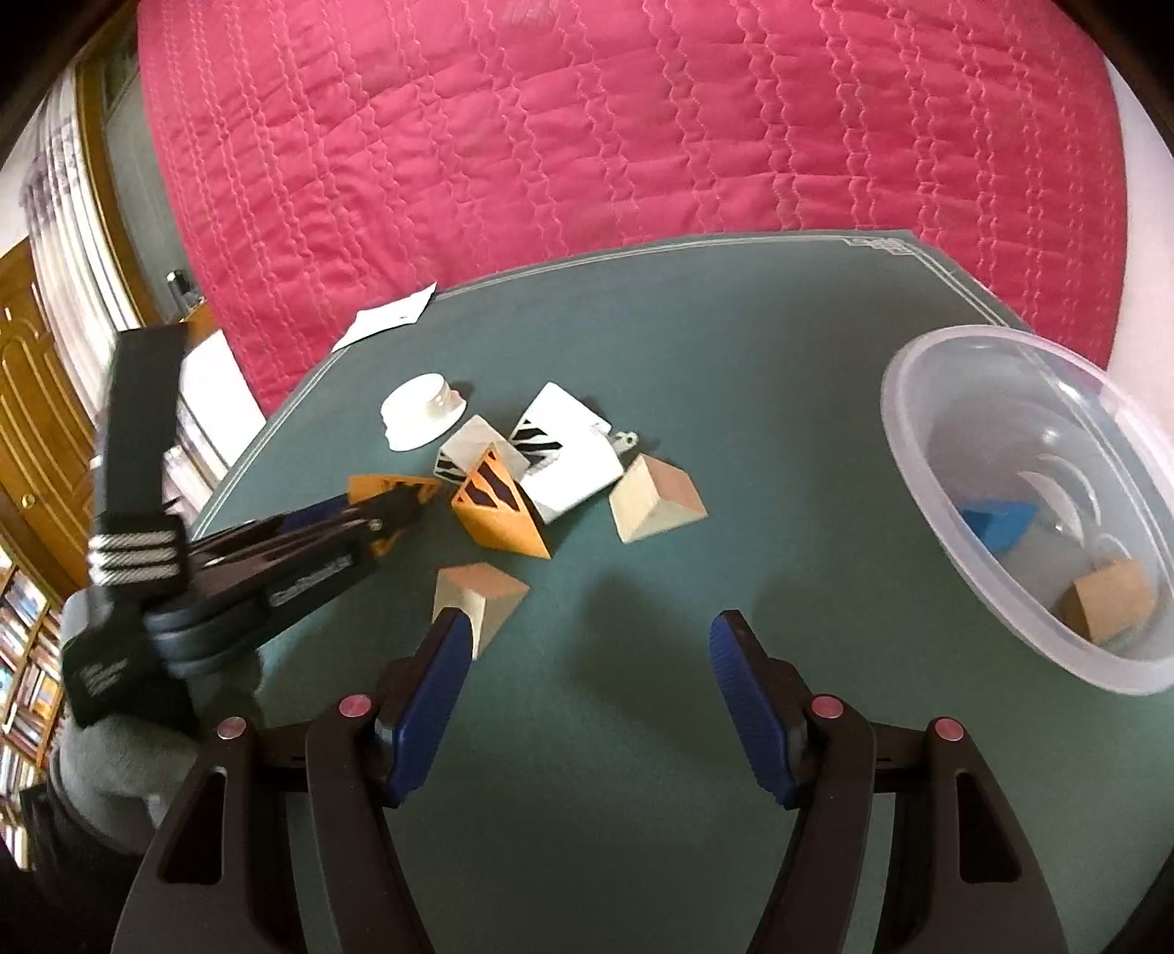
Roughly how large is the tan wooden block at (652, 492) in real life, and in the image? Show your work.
Actual size ≈ 3.8 cm
Edges: (611, 506), (691, 480)
Size in the image = √((691 − 611)² + (506 − 480)²) = 84 px
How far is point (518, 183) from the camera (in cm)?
45.8
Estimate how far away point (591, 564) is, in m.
0.19
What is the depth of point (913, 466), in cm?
13.5
